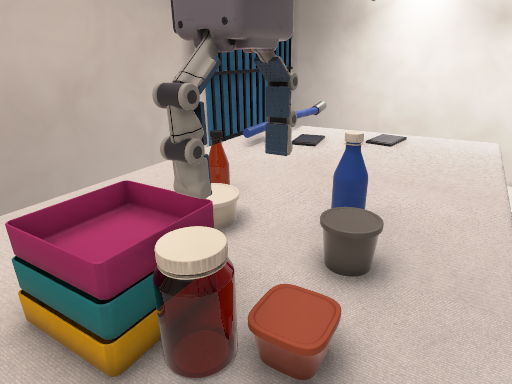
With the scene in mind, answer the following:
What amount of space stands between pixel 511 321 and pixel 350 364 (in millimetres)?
226

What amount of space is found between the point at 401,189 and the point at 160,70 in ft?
6.10

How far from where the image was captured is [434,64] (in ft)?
9.69

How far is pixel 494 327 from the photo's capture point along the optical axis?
426 millimetres

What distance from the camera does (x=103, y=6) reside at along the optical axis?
1839mm

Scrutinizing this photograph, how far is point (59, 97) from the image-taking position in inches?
68.05

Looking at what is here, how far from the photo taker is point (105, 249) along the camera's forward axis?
432 mm

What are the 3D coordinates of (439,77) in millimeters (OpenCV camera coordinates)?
(1568, -978, 2965)

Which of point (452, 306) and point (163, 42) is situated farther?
point (163, 42)

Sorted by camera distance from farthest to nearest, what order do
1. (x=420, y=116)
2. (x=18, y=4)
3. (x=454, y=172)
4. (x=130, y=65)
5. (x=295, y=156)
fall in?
1. (x=420, y=116)
2. (x=130, y=65)
3. (x=18, y=4)
4. (x=295, y=156)
5. (x=454, y=172)

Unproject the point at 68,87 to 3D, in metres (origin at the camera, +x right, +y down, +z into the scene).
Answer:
(-0.950, -0.529, 1.758)

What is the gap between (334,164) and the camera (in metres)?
1.08

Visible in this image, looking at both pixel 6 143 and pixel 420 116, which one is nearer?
pixel 6 143

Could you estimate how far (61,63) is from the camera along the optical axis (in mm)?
1708

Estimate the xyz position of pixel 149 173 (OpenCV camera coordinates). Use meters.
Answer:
(-0.313, -0.054, 1.020)

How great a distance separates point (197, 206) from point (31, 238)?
0.20m

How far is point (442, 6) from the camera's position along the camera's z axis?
2.80 m

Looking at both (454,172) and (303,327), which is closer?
(303,327)

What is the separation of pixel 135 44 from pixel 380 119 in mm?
2299

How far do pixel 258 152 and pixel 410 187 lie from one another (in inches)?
20.98

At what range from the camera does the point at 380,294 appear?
0.49m

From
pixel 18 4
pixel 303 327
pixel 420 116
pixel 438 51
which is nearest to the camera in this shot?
pixel 303 327

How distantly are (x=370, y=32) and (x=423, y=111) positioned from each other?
858mm
